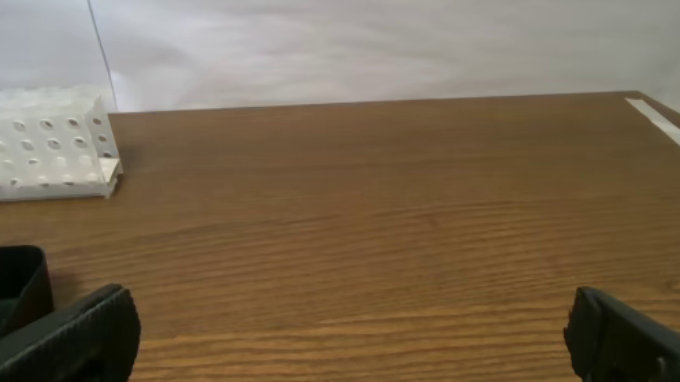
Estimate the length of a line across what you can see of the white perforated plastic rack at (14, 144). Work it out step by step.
Real size ~ 10.4 cm
Edges: (15, 89), (18, 199)
Size in the image = sqrt((18 - 15)**2 + (199 - 89)**2) = 110 px
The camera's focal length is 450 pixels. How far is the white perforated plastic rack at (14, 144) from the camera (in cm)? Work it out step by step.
Depth = focal length * real size / size in the image = 450 * 10.4 / 110 = 42.5 cm
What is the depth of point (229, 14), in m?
0.556
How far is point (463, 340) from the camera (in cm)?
30.5
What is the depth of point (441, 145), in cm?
53.8
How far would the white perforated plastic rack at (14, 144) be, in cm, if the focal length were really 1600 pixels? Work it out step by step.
Depth = focal length * real size / size in the image = 1600 * 10.4 / 110 = 151.3 cm
